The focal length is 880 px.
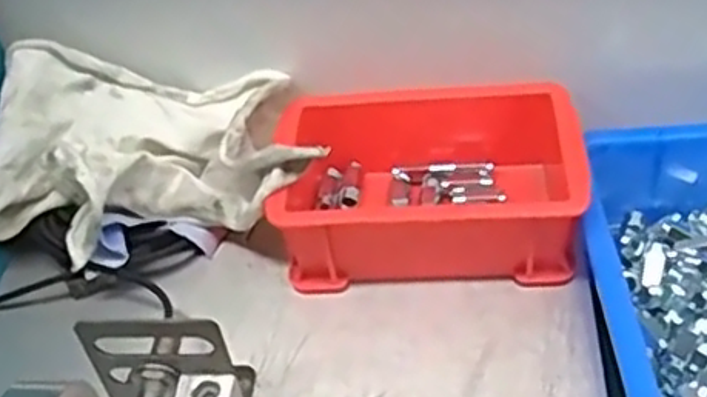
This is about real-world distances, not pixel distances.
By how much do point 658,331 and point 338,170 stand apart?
0.611 feet

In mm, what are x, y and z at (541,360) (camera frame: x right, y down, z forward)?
(84, 72, 391)

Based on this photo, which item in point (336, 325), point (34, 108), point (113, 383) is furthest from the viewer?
point (34, 108)

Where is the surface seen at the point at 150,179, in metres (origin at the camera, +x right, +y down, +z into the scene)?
(-0.105, -0.010, 0.455)

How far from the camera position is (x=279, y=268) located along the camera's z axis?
0.45 meters

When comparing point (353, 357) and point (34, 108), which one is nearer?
point (353, 357)

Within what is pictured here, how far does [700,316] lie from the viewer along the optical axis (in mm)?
388

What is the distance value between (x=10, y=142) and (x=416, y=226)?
211 millimetres

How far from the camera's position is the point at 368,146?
18.83 inches

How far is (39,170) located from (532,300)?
0.26m

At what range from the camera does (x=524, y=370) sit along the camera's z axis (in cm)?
39.0

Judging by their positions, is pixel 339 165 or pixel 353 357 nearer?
pixel 353 357

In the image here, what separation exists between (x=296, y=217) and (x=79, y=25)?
0.556 ft

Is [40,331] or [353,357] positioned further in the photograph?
[40,331]

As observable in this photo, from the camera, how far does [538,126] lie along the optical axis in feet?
1.50

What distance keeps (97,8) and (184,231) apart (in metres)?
0.13

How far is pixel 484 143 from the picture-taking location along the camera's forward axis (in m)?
0.48

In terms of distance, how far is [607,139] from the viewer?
438 millimetres

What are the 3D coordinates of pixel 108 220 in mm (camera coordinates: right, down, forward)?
(-120, 11, 434)

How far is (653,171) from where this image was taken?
1.486ft

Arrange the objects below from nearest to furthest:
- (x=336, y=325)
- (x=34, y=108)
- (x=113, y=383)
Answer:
(x=113, y=383)
(x=336, y=325)
(x=34, y=108)

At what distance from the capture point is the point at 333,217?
40.3 centimetres

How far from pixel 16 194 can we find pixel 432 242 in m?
0.21
